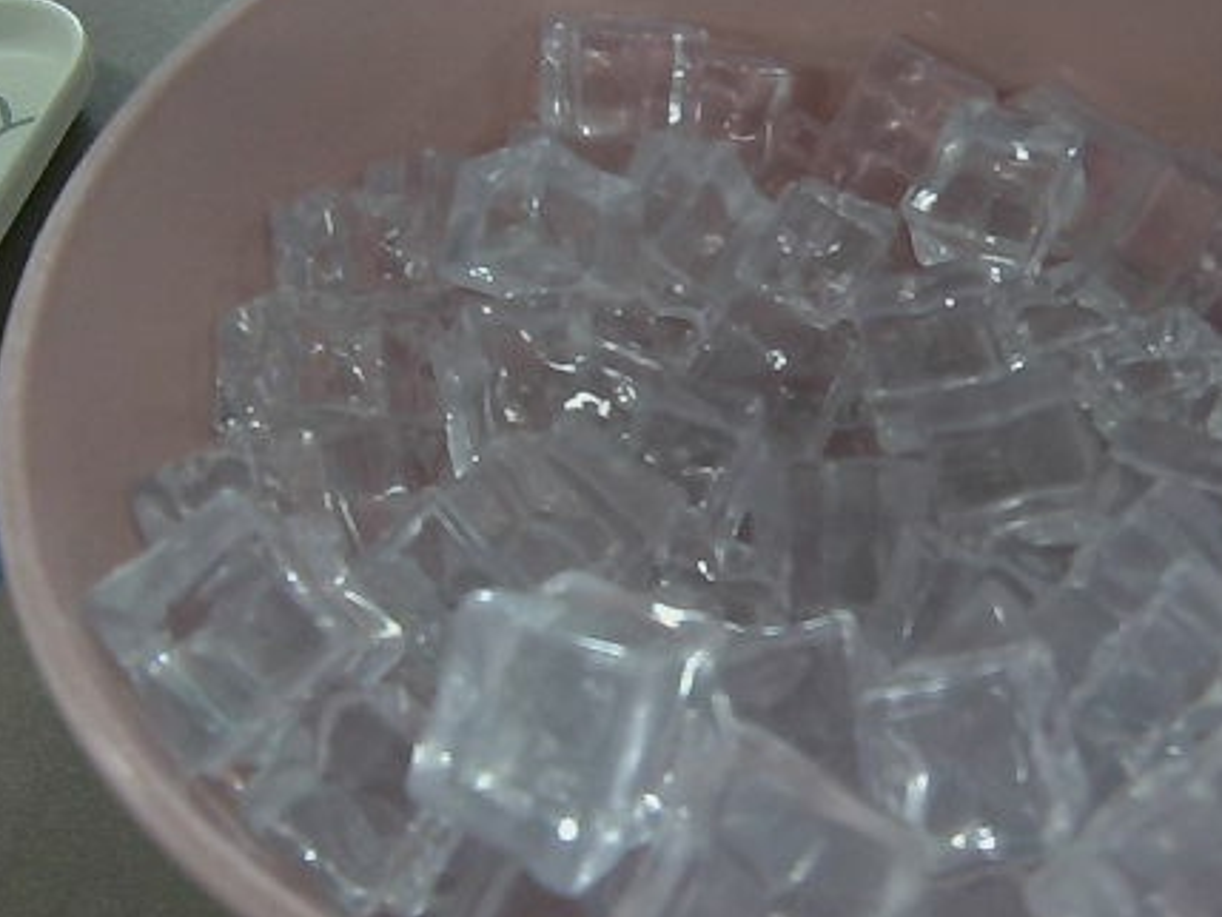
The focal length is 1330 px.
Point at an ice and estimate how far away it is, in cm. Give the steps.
Position in the image: (559, 716)
Edges: (508, 854), (602, 582)
Size in pixels = √((602 − 508)² + (854 − 582)²) = 288 px
Actual size ≈ 3.1 cm
Distance from the camera = focal length × actual size / size in pixels = 1330 × 3.1 / 288 = 14.3 cm
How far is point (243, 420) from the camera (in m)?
0.18
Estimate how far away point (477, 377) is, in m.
0.21
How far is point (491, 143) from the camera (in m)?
0.23
